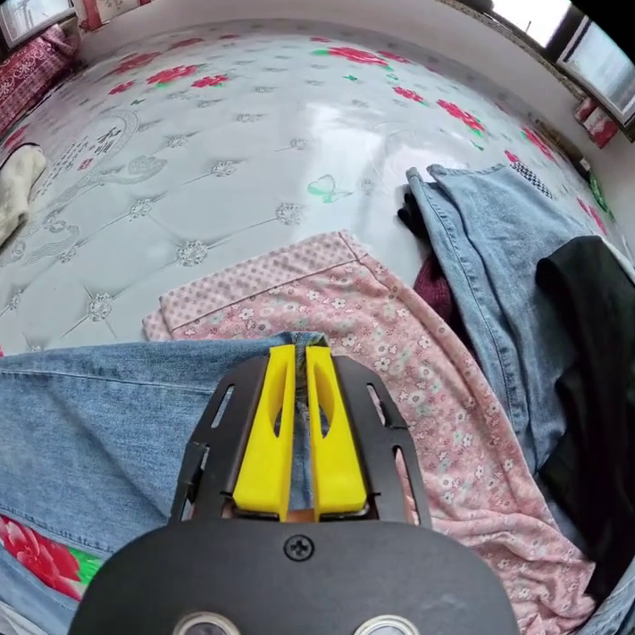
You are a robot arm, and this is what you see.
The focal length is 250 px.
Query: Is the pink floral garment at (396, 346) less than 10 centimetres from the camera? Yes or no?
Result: No.
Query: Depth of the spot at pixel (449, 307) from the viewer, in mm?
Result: Maybe 254 millimetres.
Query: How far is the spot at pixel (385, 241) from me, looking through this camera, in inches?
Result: 11.5 inches.
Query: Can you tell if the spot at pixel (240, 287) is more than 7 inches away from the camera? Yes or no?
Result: Yes.
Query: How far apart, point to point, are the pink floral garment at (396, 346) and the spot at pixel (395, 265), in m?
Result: Around 0.108 metres.
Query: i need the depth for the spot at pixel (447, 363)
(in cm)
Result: Estimated at 20.5 centimetres.
